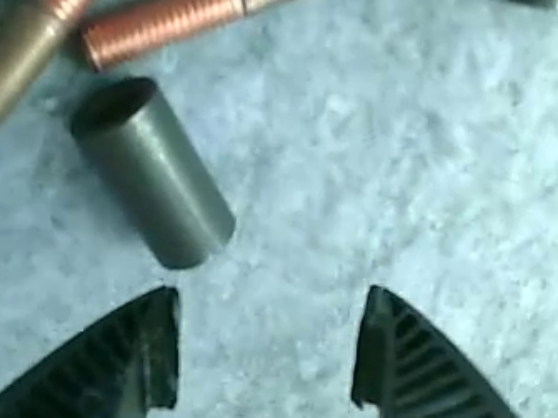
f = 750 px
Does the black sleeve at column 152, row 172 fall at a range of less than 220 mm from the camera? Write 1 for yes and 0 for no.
1
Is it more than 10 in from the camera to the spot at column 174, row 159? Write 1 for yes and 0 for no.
0
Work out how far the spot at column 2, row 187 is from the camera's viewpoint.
13.7 cm
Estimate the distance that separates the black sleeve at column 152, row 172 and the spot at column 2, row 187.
2.9 cm
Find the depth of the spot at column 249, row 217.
16.1 cm
